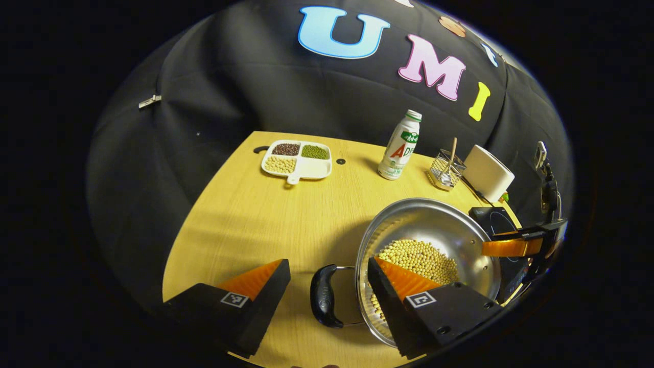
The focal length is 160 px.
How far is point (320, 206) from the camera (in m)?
0.288
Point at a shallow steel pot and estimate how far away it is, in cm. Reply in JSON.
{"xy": [428, 255], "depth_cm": 22.7}
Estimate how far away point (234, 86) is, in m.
0.383
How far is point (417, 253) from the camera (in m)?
0.232
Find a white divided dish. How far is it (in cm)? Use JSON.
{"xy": [297, 159], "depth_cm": 36.1}
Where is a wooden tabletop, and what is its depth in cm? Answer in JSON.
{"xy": [265, 214], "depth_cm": 24.9}
